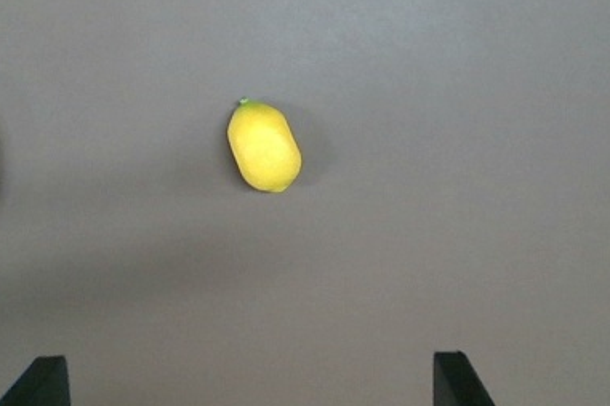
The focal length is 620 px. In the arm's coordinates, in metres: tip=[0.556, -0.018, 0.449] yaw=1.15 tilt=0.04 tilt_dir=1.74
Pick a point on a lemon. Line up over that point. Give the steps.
Lemon: pixel (263, 143)
Where the gripper would land: (262, 163)
Offset right in the picture ≈ 0.001 m
Offset up in the picture ≈ 0.018 m
Picture right, in the arm's axes = (cos(yaw), sin(yaw)) = (cos(1.15), sin(1.15)) = (0.408, 0.913)
Picture up, in the arm's axes = (-sin(yaw), cos(yaw)) = (-0.913, 0.408)
Move = offset right × picture right + offset up × picture up = 0.001 × (0.408, 0.913) + 0.018 × (-0.913, 0.408) = (-0.016, 0.008) m
New position = tip + move = (0.556, -0.018) + (-0.016, 0.008) = (0.540, -0.010) m
Length of the move = √((-0.016)² + 0.008²) = 0.018 m
Lined up before the move (within 0.02 m)? 0.018 < 0.02, so yes
